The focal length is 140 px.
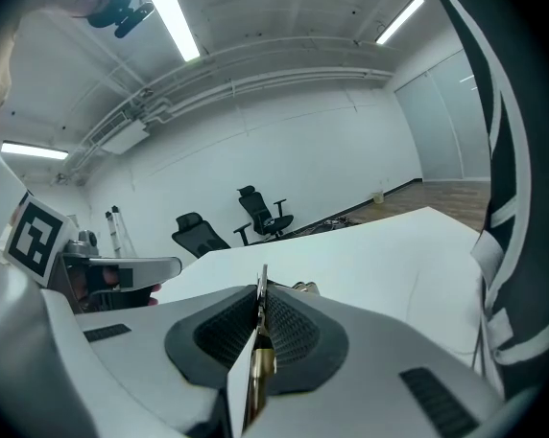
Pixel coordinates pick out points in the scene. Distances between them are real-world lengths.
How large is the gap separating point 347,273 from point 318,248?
136mm

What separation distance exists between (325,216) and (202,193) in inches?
90.14

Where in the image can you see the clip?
(260, 366)

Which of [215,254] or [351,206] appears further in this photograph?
[351,206]

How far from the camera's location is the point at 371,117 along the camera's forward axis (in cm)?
245.4

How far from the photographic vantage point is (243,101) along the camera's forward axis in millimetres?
2116

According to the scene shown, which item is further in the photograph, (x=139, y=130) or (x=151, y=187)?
(x=151, y=187)

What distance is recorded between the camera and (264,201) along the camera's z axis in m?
2.472

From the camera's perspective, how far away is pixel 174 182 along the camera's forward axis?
7.168ft

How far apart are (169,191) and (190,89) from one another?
1.870m

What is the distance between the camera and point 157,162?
6.785ft

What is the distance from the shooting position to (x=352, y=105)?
2378 millimetres

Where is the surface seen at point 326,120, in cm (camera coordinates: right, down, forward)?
(103.3, -187.6, 236.9)

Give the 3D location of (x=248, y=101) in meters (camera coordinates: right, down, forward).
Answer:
(-0.445, -2.140, 2.129)

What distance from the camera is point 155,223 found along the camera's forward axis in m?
2.244

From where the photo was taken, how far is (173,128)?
200.4 centimetres

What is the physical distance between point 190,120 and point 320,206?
2.879 m

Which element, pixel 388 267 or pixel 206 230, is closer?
pixel 388 267
